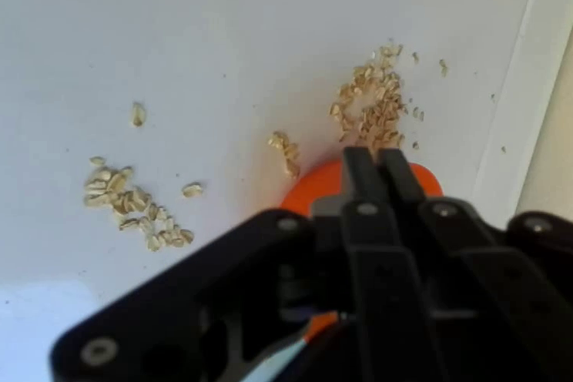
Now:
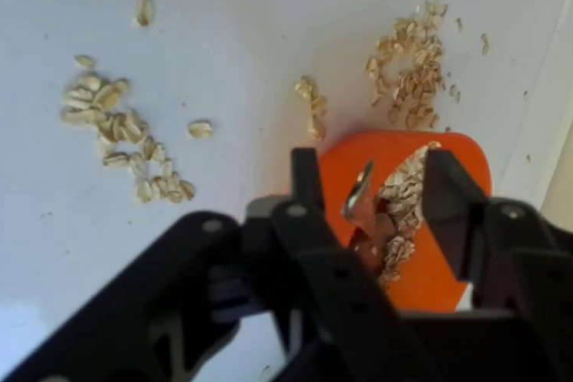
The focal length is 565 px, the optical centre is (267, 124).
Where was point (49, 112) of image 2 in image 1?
[74, 201]
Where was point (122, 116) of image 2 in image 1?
[130, 194]
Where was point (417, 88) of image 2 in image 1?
[380, 119]
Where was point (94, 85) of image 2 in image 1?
[106, 177]
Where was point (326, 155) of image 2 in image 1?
[297, 189]
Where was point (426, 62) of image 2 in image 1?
[386, 96]
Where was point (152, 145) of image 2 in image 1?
[156, 209]
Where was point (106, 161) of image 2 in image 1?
[121, 227]
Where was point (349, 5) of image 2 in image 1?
[308, 68]
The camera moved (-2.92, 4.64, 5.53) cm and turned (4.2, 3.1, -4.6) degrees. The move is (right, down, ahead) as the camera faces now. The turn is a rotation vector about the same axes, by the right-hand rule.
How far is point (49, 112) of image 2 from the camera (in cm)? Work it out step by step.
Match in image 1: (74, 201)
Lens distortion: small
With the camera's turn undone = (74, 201) rotated by (-4.2, -3.1, 4.6) degrees = (29, 228)
Parallax in y = 228 - 112 = 116 px
Pixels from centre = 228 - 124 = 104 px
Depth = (focal length * move down - pixels from centre * move ahead) / parallax = (565 * 4.64 - 104 * 5.53) / 116 = (2621.6 - 575.12) / 116 = 2046.48 / 116 = 17.6 cm
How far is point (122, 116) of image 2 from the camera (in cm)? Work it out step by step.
Match in image 1: (130, 194)
Lens distortion: small
With the camera's turn undone = (130, 194) rotated by (-4.2, -3.1, 4.6) degrees = (88, 225)
Parallax in y = 225 - 116 = 109 px
Pixels from centre = 225 - 124 = 101 px
Depth = (focal length * move down - pixels from centre * move ahead) / parallax = (565 * 4.64 - 101 * 5.53) / 109 = (2621.6 - 558.53) / 109 = 2063.07 / 109 = 18.9 cm
